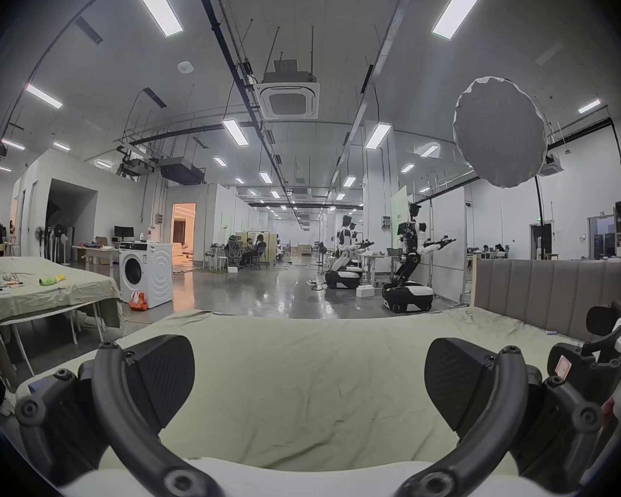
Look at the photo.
- the depth at point (312,343), in metres? Reply in plain English.
- Roughly 0.83 m.
- Depth of point (335,117) from the viewer, in metres? Reply in plain English.
- Roughly 6.10 m from the viewpoint.
- Point (457,303) is it farther from camera than point (141,221)?
- no
- From the camera, how far is point (166,171), in metres? Reply in plain English.
- Approximately 5.61 m.
- What's the depth of point (394,147) in this frame, in metres? Reply in plain English.
- I'd estimate 6.28 m.
- 3 m: is point (440,135) farther than that from the camera?
- yes
- Distance between point (335,117) and point (141,221) please
I need it in metres. Reply in plain English.
- The distance is about 7.99 m.
- What's the straight distance from point (166,171) over to point (394,147), in metres? Reply in plain English.
- The distance is about 7.93 m.
